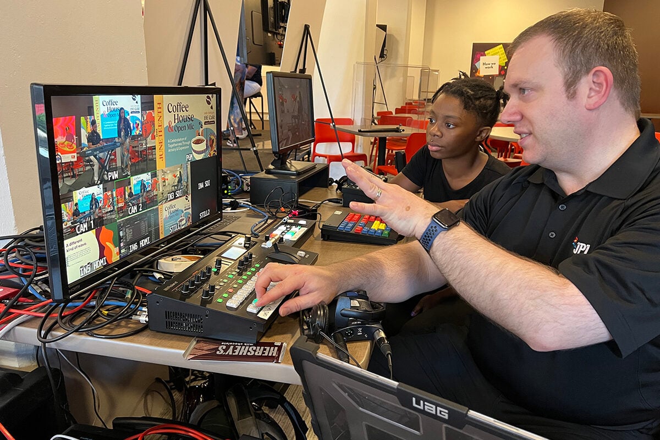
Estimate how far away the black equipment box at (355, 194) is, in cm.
182.3
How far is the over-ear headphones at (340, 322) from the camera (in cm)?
91.9
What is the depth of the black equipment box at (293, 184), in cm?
176.3
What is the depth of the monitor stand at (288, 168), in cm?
187.1
